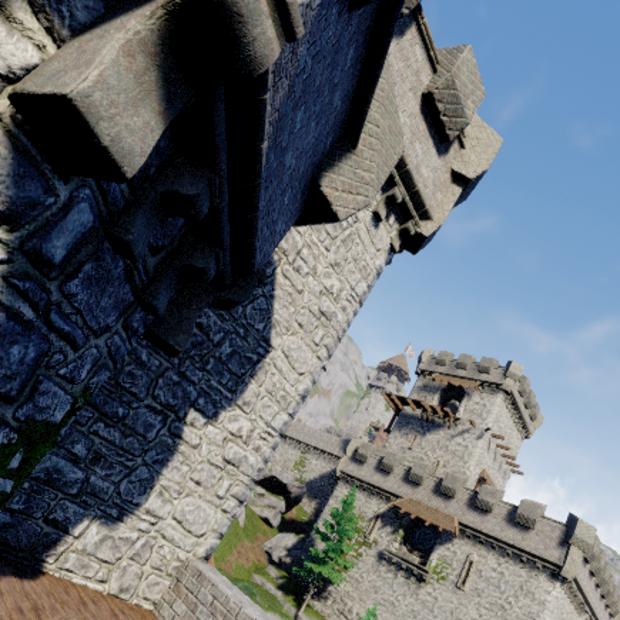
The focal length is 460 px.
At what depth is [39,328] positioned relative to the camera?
9.93ft

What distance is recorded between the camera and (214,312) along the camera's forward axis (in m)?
7.88

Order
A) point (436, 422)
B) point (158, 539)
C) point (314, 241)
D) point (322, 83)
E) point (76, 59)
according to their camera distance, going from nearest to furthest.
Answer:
point (76, 59), point (322, 83), point (158, 539), point (314, 241), point (436, 422)

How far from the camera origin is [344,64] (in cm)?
452

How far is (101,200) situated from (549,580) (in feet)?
124

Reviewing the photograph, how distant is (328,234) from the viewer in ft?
32.1

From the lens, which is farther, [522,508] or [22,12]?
[522,508]

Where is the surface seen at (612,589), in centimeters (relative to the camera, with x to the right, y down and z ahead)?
(2474, 2306, 3754)

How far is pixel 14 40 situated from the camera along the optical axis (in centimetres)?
226

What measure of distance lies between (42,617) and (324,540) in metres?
36.1

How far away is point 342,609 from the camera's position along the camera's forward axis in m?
35.2

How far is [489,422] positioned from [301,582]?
23851mm

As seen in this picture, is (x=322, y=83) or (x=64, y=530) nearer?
(x=322, y=83)

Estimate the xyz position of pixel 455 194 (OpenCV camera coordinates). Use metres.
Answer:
(3.73, -2.95, 12.28)

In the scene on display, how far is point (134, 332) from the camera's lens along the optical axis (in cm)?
449

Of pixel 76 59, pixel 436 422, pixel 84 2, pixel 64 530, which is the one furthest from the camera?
pixel 436 422

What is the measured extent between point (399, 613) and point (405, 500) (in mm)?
8401

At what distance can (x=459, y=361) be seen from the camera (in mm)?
51882

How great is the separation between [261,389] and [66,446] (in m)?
3.60

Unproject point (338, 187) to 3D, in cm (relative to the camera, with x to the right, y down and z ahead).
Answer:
(35, -154, 594)

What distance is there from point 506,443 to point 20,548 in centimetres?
5177

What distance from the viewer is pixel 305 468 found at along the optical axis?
209 ft
